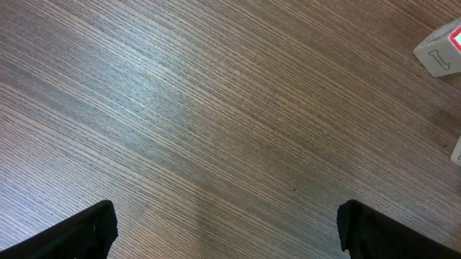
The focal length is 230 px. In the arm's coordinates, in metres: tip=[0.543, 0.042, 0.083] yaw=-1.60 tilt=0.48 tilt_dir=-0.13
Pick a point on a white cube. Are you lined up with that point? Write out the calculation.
White cube: at (437, 51)
Where the gripper would land: (224, 173)
Error right in the image ≈ 0.160 m
Error up in the image ≈ 0.097 m
Image right, in the arm's axes = (cos(yaw), sin(yaw)) = (cos(-1.60), sin(-1.60)) = (-0.029, -1.000)
Image up, in the arm's axes = (-sin(yaw), cos(yaw)) = (1.000, -0.029)
Move = error right × image right + error up × image up = 0.160 × (-0.029, -1.000) + 0.097 × (1.000, -0.029) = (0.092, -0.163) m
Goal = tip + move = (0.543, 0.042) + (0.092, -0.163) = (0.635, -0.121) m
Length of the move = √(0.092² + (-0.163)²) = 0.187 m
Lined up (within 0.02 m)? 0.187 ≥ 0.02, so no
